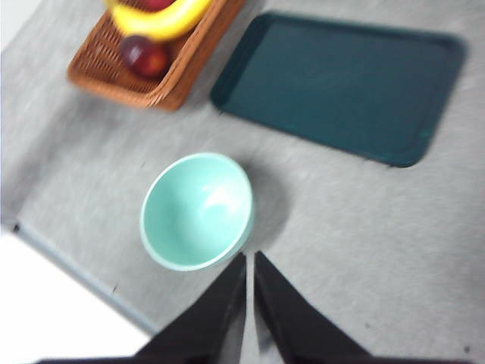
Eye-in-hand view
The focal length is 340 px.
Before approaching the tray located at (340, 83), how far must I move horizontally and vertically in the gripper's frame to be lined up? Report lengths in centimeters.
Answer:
10.5 cm to the right, 3.4 cm up
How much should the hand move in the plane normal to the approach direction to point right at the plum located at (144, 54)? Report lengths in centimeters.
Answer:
13.4 cm to the left, 6.4 cm up
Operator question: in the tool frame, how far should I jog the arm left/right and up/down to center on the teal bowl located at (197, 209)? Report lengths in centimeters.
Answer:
5.8 cm to the left, 9.8 cm down
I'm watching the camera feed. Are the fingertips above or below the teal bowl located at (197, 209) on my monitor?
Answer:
below
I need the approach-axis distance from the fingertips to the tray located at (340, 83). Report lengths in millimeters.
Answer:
approx. 300 mm
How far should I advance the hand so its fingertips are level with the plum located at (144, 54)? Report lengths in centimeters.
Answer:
approx. 36.5 cm
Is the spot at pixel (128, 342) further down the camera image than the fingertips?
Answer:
yes
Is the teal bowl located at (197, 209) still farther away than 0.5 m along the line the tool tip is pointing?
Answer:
no
